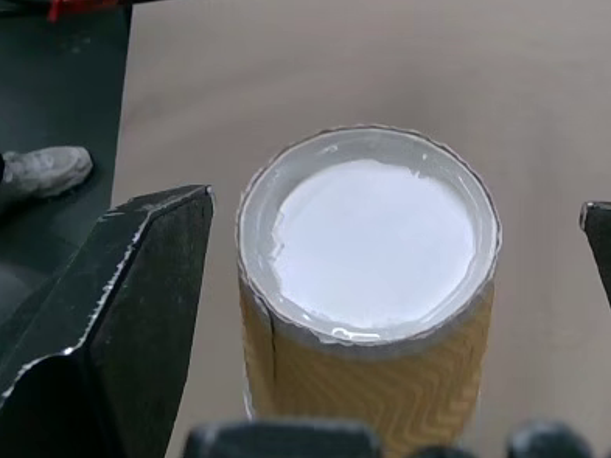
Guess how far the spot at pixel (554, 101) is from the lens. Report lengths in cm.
~35.0 centimeters
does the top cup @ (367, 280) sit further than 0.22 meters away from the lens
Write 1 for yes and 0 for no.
0
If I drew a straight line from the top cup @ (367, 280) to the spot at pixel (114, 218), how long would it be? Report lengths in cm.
~5.3 centimeters
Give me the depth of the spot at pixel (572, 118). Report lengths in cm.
~34.2 centimeters
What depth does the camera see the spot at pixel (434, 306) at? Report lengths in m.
~0.111 meters
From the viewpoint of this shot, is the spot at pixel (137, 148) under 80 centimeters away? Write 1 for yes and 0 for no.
1
